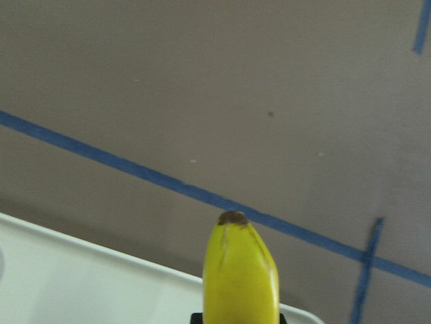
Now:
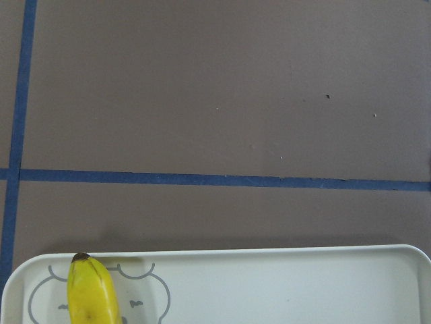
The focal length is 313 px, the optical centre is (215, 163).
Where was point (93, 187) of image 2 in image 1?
out of view
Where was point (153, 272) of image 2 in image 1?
out of view
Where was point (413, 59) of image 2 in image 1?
[322, 111]
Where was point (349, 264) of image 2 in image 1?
[145, 302]
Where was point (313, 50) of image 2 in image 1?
[213, 55]
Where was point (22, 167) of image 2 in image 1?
out of view
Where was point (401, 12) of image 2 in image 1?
[328, 59]
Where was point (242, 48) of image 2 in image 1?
[133, 19]
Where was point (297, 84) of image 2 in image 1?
[178, 82]
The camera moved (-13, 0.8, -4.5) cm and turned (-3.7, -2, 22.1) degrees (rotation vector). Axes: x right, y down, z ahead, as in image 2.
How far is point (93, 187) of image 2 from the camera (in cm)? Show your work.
In image 1: out of view, so can't triangulate
Depth ≈ 27.2 cm
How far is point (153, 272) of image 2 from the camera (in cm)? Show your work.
In image 1: out of view, so can't triangulate
Depth ≈ 26.9 cm
